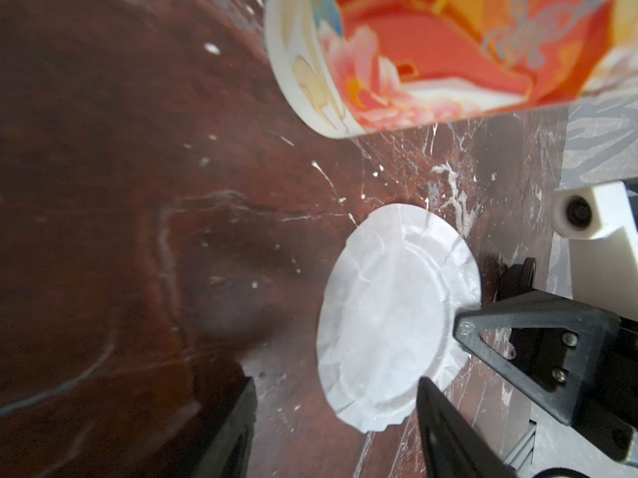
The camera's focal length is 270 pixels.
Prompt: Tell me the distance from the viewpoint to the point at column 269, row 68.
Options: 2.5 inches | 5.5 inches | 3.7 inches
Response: 3.7 inches

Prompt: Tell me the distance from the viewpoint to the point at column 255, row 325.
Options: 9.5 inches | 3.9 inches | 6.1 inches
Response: 3.9 inches

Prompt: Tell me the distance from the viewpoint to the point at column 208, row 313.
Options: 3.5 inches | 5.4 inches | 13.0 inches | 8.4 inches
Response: 3.5 inches

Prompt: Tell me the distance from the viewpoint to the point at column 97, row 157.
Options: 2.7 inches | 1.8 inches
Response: 2.7 inches

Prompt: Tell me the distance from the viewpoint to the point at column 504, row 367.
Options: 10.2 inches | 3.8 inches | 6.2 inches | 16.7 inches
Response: 6.2 inches

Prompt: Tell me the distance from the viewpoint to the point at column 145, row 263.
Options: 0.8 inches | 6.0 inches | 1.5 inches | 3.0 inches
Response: 3.0 inches

